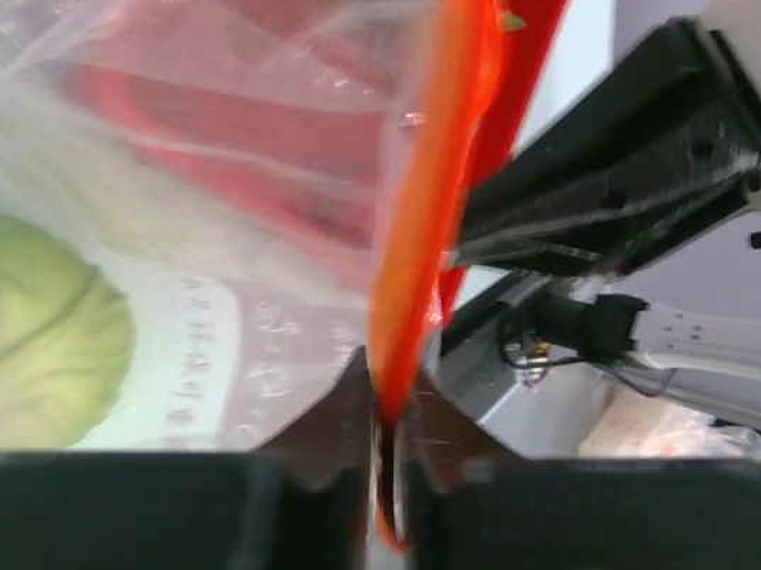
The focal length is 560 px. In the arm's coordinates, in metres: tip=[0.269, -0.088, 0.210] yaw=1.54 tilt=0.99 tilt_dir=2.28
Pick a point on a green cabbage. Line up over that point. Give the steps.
Green cabbage: pixel (33, 337)
Spot straight below the gripper: (88, 256)
Gap right in the picture ≈ -0.032 m
Gap up in the picture ≈ -0.032 m
Picture right, in the arm's axes = (cos(yaw), sin(yaw)) = (cos(1.54), sin(1.54)) = (0.031, 1.000)
Picture up, in the arm's axes = (-sin(yaw), cos(yaw)) = (-1.000, 0.031)
Move = gap right × picture right + gap up × picture up = -0.032 × (0.031, 1.000) + (-0.032) × (-1.000, 0.031) = (0.031, -0.033) m
Target = tip + move = (0.269, -0.088) + (0.031, -0.033) = (0.300, -0.121) m
Length of the move = √(0.031² + (-0.033)²) = 0.045 m
Lined up already (within 0.02 m)? 0.045 ≥ 0.02, so no
